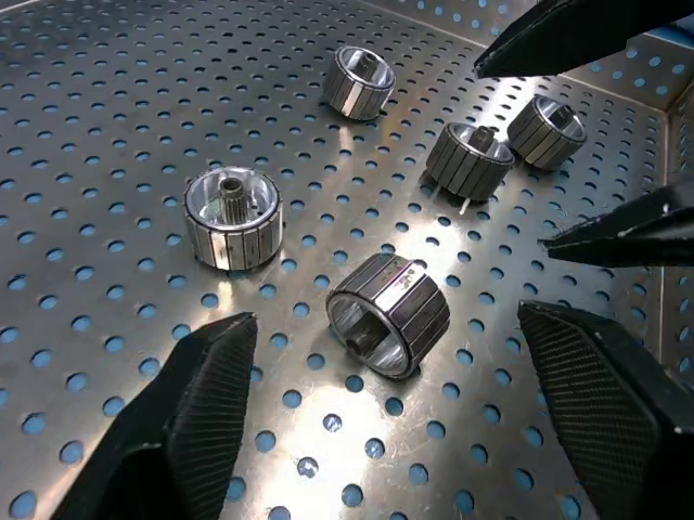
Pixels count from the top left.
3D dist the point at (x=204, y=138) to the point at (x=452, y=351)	16 centimetres
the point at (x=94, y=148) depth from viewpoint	20 centimetres
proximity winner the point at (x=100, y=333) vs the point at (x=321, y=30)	The point at (x=100, y=333)
